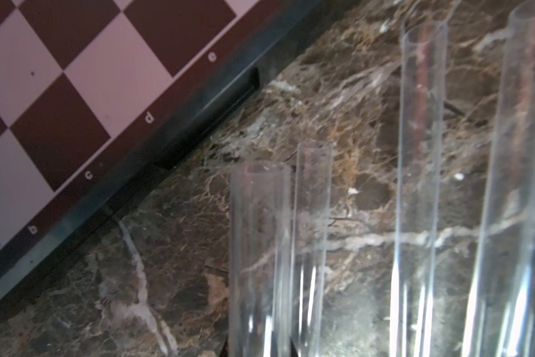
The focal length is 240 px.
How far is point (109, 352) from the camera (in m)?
0.12
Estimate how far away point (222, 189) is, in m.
0.12
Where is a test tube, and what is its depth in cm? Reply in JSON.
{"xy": [423, 40], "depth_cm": 10.8}
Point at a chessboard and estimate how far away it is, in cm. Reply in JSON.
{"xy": [50, 84], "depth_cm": 9.5}
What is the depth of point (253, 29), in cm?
8.7
